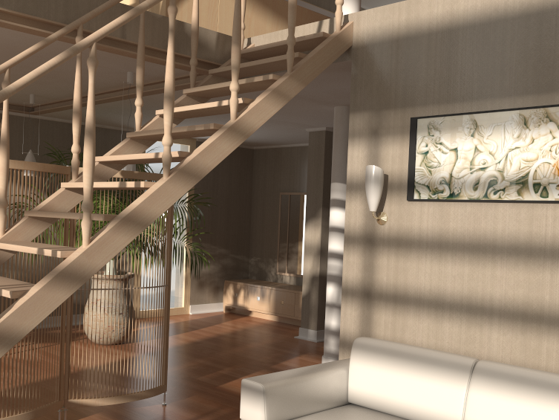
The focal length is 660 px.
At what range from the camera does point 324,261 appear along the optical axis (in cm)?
744

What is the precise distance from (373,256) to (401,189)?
0.45 meters

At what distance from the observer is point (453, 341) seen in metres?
3.64

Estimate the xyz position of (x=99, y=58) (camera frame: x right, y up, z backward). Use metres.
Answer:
(-1.31, 1.10, -4.86)

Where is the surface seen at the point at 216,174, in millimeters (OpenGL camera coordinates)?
(-888, 500, -9319)

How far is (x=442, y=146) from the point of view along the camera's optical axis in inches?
147

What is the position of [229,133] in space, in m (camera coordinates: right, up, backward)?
(-0.27, 0.41, -3.53)

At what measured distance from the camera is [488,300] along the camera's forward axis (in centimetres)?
350

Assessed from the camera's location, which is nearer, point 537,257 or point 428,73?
point 537,257

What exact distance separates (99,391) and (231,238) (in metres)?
4.71

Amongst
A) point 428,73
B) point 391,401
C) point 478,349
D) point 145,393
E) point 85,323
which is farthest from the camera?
point 85,323

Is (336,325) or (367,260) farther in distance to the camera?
(336,325)

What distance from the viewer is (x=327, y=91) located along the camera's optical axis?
17.4 ft

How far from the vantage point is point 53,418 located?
428 centimetres

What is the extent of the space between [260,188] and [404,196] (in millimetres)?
5873

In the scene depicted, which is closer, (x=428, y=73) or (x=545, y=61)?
(x=545, y=61)

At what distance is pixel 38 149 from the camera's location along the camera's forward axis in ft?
24.6

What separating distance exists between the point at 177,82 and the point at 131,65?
0.51 meters

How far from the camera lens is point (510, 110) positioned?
3440 mm

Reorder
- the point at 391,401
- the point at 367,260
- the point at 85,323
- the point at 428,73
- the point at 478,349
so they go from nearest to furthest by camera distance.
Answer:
the point at 391,401 → the point at 478,349 → the point at 428,73 → the point at 367,260 → the point at 85,323

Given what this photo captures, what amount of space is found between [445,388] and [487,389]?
0.22m

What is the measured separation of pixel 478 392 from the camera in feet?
9.87

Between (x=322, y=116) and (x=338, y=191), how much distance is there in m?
1.02
